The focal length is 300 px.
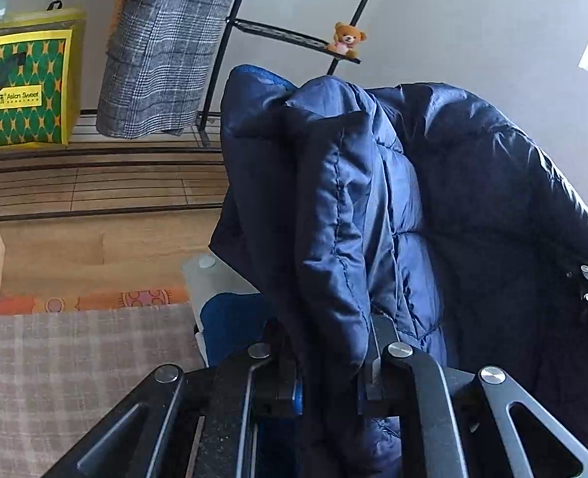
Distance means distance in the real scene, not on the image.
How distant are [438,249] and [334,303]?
139mm

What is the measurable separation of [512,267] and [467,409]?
0.15 m

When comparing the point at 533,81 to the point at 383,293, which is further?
the point at 533,81

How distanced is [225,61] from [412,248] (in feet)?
3.51

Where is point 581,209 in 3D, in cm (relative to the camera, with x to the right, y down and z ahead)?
(18.7, -1.5, 13.2)

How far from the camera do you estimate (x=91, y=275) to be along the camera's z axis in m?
0.64

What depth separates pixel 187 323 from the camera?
315 mm

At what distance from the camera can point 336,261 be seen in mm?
83

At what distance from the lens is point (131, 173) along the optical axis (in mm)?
919

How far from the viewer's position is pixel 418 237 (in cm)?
18.0

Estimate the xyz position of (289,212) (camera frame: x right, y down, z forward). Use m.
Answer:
(-0.001, -0.008, 0.093)

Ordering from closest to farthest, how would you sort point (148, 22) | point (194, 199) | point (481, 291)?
point (481, 291)
point (148, 22)
point (194, 199)

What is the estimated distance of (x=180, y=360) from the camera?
0.917 ft

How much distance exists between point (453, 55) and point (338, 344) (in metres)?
1.09

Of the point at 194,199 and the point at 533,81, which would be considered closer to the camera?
the point at 533,81

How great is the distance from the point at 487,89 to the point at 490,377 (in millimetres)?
981

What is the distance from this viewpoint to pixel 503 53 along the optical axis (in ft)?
2.07

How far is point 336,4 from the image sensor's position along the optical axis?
93.9 cm

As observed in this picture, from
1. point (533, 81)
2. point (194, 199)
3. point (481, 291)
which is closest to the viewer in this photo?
point (481, 291)

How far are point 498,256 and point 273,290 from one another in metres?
0.16

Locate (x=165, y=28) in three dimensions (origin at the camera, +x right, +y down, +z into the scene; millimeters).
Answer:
(-236, -355, 403)

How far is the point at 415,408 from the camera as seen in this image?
0.06 metres

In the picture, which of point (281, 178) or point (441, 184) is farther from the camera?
point (441, 184)
